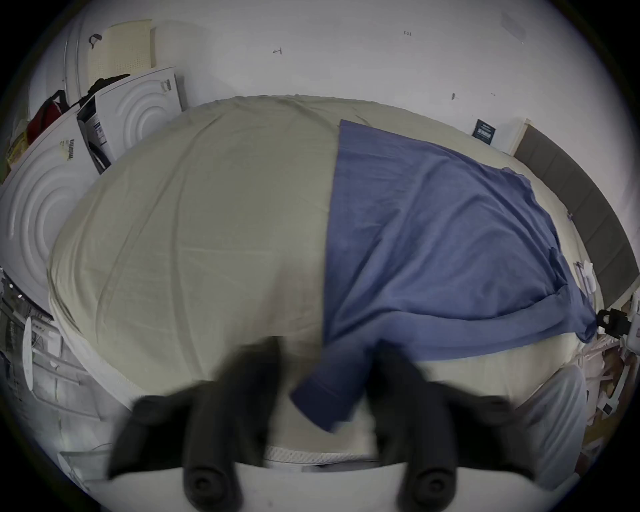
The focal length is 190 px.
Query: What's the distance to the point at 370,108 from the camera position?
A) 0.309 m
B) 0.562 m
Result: B) 0.562 m
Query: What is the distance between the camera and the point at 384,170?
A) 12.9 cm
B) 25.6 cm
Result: B) 25.6 cm
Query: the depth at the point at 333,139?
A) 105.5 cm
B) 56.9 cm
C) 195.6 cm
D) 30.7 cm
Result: D) 30.7 cm
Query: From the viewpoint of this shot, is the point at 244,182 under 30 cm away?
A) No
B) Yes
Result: B) Yes
